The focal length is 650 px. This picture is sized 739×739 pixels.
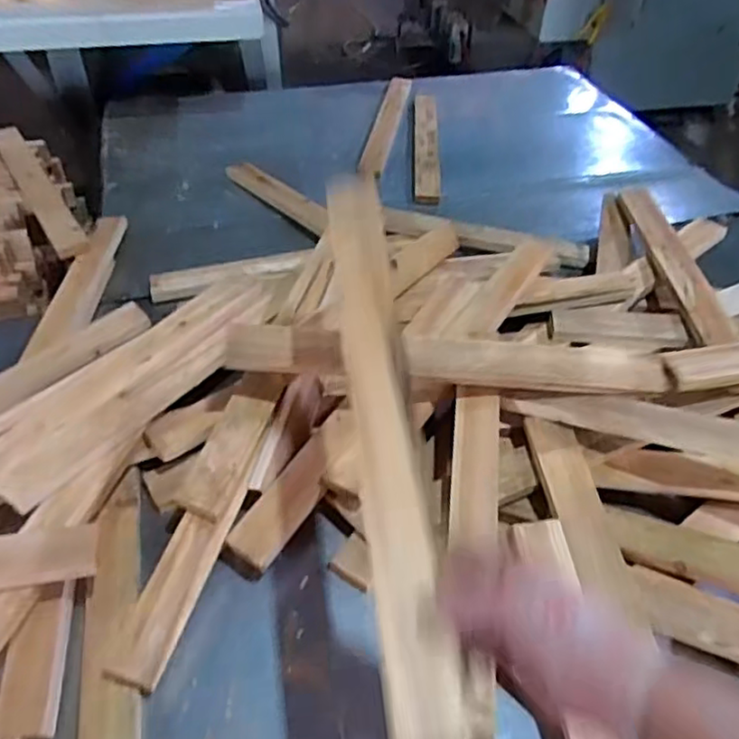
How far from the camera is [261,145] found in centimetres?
153.6

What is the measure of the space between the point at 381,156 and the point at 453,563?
1.082 m

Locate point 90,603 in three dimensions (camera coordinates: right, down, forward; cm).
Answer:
(-28.3, 23.8, 65.5)

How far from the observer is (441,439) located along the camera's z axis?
80.4 cm

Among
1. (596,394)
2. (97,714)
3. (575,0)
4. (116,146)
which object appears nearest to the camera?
(97,714)

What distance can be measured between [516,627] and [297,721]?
12.44 inches

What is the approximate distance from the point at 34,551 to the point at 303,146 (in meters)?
1.179

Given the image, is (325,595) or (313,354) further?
(313,354)

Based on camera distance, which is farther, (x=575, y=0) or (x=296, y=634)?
(x=575, y=0)

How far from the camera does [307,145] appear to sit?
154.4 centimetres

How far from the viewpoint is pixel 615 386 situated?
2.467 feet

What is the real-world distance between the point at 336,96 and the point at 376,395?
1.428 meters

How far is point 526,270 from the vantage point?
955mm

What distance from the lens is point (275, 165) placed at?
4.868 ft

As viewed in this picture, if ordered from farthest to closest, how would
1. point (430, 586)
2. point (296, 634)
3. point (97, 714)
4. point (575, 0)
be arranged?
point (575, 0) > point (296, 634) > point (97, 714) > point (430, 586)

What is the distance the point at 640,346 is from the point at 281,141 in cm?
103.0

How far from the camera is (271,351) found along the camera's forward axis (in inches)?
28.25

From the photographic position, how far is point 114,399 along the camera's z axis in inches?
30.46

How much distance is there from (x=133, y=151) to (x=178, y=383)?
87.1cm

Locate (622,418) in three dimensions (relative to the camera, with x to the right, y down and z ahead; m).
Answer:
(0.288, 0.056, 0.735)

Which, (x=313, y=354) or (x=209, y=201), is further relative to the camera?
(x=209, y=201)

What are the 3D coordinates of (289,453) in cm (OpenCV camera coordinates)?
(-9.4, 9.9, 75.6)

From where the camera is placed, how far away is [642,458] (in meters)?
0.774
